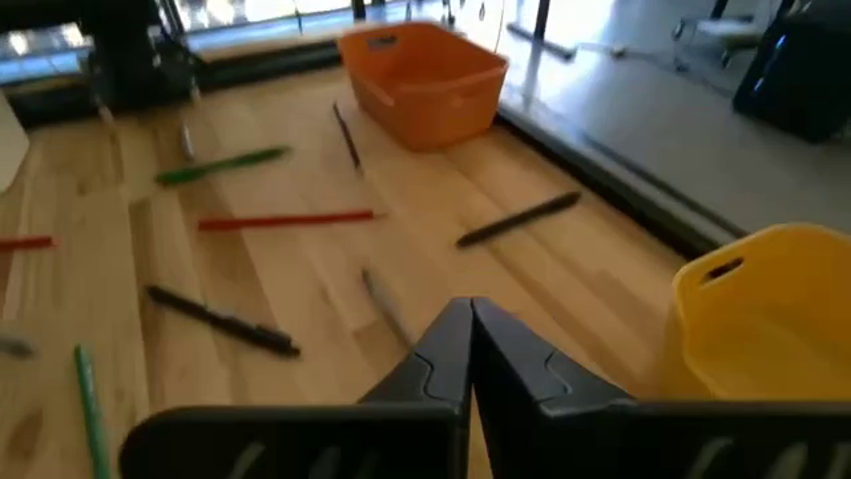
If they were exactly equal in size, which would fill more of the frame: the green pencil at column 96, row 437 or the red pencil at column 208, row 225?
1. the red pencil 2. the green pencil
-> 2
If this photo were rotated 180 degrees, which would then sit nearer the bottom edge, the green pencil at column 96, row 437 or the red pencil at column 208, row 225?
1. the green pencil 2. the red pencil
-> 2
With only the camera's flash as light, would the red pencil at column 208, row 225 receive more flash light than the green pencil at column 96, row 437?
1. no 2. yes
-> 1
If the green pencil at column 96, row 437 were turned to face the black pen at column 273, row 339, would it be facing to the right or left in the photo?
1. left 2. right
-> 2
Should a hand pushing the green pencil at column 96, row 437 toward the gripper rest on its right side, camera's view?
1. yes 2. no
-> 2
